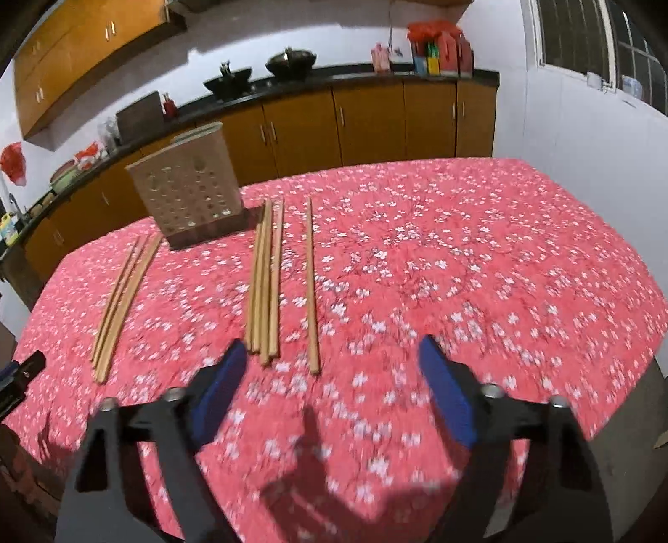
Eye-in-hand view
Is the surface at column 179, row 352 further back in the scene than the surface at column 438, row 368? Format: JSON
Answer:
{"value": true}
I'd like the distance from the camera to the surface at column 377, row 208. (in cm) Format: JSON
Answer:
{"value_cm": 33.1}
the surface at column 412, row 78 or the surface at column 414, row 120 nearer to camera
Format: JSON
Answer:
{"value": "surface at column 412, row 78"}
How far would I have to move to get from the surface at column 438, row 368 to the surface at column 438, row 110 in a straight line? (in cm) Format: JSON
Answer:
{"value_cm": 167.4}
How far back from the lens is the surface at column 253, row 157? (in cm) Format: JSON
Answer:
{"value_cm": 128.9}
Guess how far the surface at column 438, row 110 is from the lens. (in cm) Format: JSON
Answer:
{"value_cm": 127.6}
